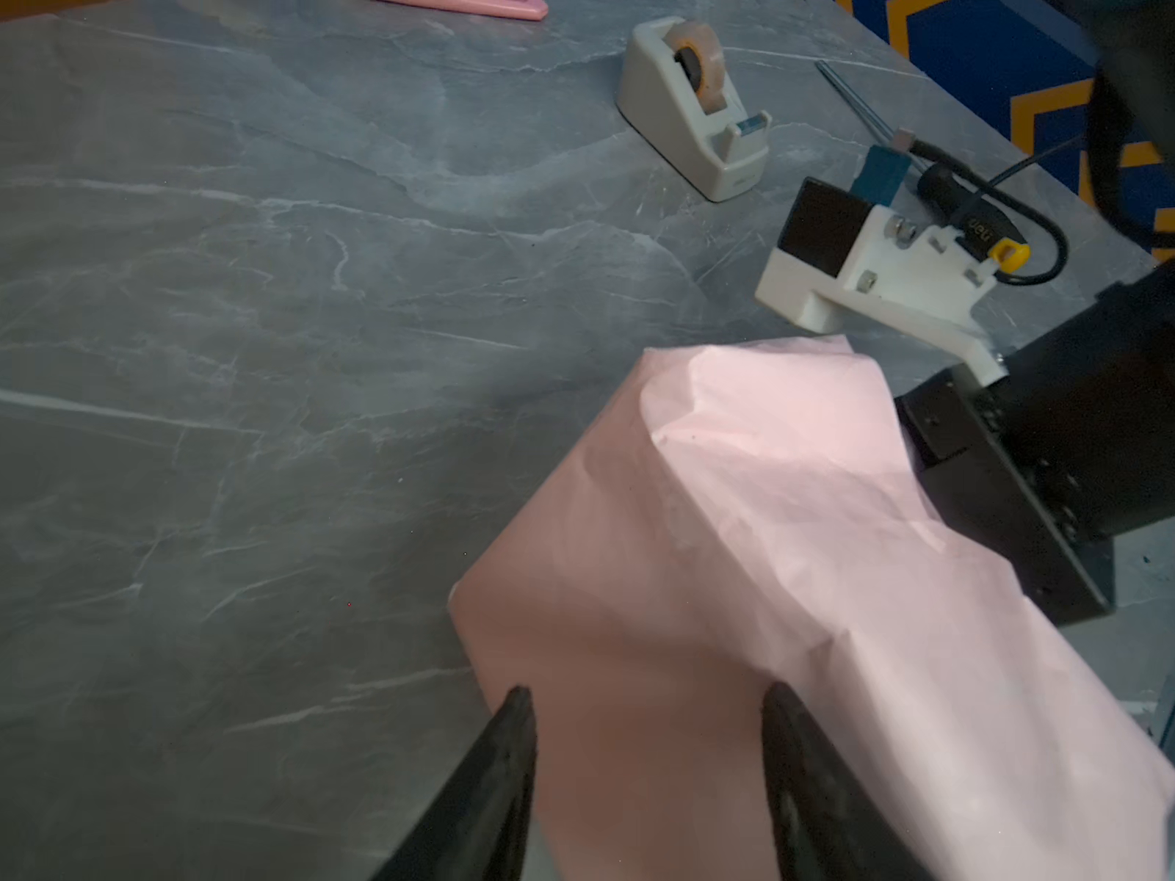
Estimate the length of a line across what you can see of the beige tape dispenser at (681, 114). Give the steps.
Physical span ≈ 6.8 cm
Edges: (645, 138), (732, 82)
Apparent span = √((732 - 645)² + (138 - 82)²) = 103 px
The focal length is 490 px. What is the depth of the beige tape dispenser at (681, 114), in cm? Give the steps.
Distance = focal length × physical span / apparent span = 490 × 6.8 / 103 = 32.3 cm
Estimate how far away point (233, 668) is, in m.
0.191
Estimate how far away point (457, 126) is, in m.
0.332
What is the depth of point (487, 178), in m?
0.318
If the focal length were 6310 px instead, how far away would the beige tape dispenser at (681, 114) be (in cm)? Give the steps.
Distance = focal length × physical span / apparent span = 6310 × 6.8 / 103 = 416.6 cm
